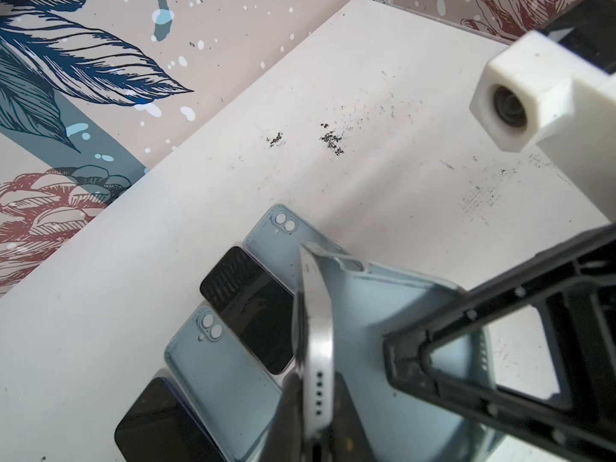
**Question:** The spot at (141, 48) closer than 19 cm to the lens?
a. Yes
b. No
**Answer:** b

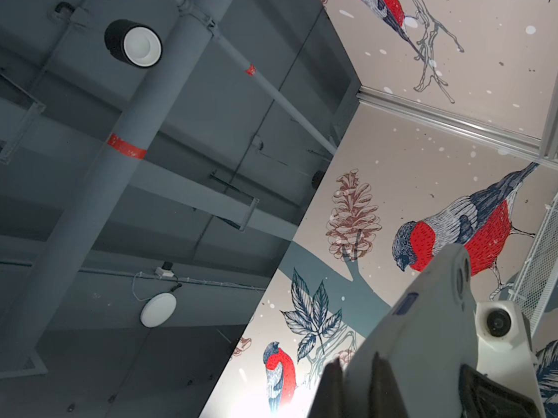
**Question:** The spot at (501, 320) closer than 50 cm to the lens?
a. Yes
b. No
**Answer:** a

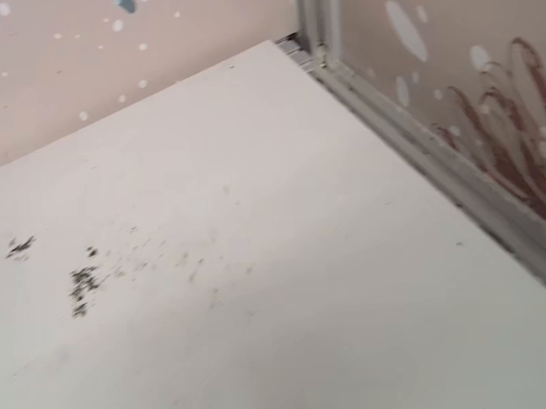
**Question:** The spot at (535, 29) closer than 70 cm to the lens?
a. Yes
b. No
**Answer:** a

